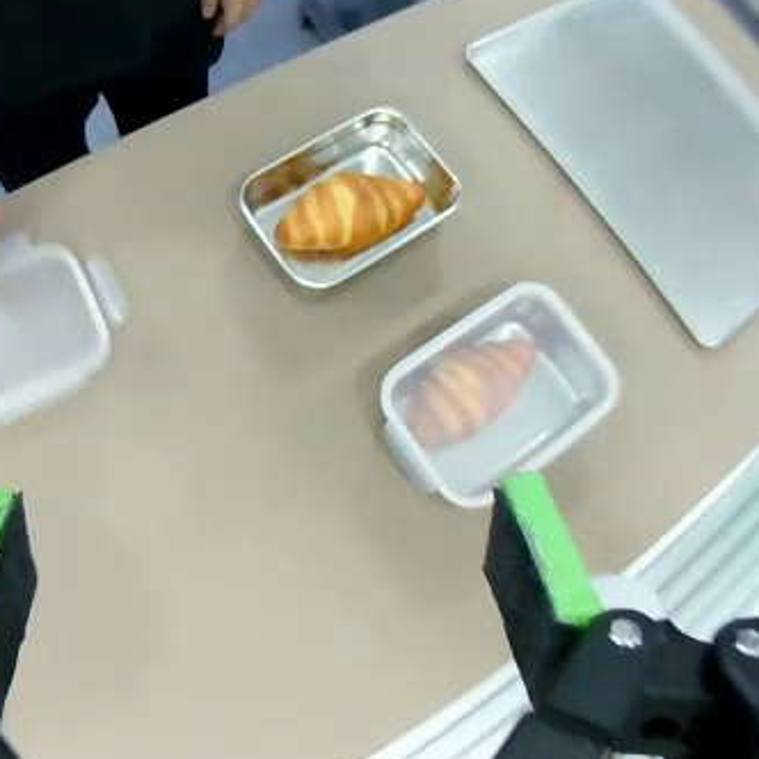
Q1. Compared with the spot now at the image centre, does the container near 572,387 slip out of the picture later or earlier when the camera turns right? Return JSON.
A1. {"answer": "later"}

Q2. Were the container near 572,387 exchanged with an item placed at the very middle of the picture, in which direction, right or left, would the container near 572,387 be carried? Return JSON.
A2. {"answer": "left"}

